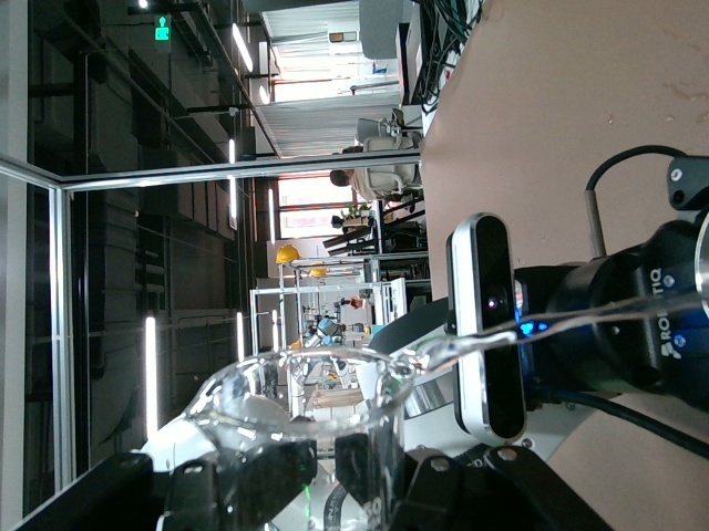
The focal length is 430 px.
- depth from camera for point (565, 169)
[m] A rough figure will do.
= 0.46
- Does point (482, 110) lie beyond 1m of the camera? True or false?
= False.
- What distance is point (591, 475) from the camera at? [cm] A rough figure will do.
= 45
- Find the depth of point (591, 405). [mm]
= 192
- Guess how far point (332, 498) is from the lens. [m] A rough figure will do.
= 0.10
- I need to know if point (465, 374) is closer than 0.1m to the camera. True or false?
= False.
